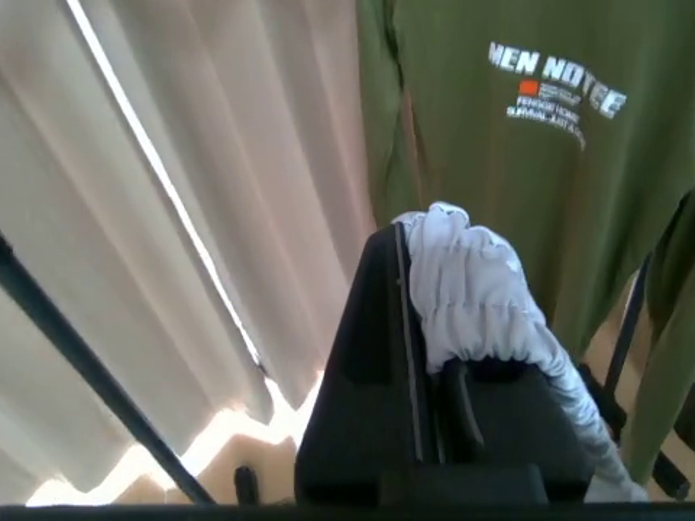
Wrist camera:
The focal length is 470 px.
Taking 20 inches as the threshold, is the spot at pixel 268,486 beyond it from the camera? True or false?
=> True
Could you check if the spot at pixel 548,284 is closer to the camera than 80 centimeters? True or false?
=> True
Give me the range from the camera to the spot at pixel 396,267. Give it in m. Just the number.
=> 0.095
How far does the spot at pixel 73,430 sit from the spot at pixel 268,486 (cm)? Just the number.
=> 39.2
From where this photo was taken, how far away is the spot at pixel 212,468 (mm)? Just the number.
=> 1024
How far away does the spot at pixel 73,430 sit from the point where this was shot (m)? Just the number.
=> 0.929
